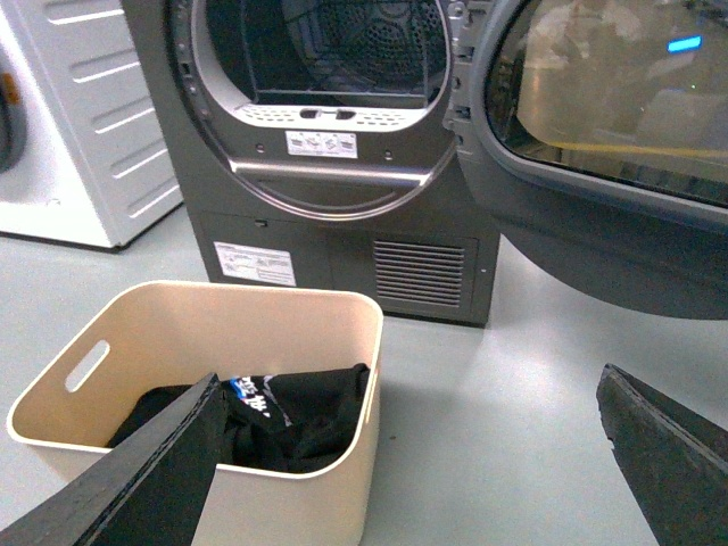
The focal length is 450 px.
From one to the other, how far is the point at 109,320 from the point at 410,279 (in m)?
0.495

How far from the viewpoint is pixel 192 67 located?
75.7 cm

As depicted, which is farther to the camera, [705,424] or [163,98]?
[163,98]

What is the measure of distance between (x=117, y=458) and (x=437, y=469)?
629 millimetres

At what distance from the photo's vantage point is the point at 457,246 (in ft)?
2.580

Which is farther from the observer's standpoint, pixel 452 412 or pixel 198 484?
pixel 452 412

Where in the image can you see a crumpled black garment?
[302, 415]

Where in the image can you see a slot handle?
(84, 364)

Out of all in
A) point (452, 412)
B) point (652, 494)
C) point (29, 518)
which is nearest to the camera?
point (29, 518)

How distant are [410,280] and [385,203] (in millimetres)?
158

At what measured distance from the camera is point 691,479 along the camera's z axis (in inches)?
2.93

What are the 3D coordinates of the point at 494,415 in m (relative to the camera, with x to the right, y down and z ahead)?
(0.206, 0.217, 0.716)

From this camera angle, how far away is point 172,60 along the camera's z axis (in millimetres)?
750

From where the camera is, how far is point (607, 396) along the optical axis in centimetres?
9.5

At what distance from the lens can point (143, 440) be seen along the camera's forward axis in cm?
7.6

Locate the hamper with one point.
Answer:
[302, 506]

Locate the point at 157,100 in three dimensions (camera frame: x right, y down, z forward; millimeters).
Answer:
(-367, -317, 799)

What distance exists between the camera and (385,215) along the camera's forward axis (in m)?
0.791

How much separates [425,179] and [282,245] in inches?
12.18

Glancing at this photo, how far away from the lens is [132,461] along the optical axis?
0.071m
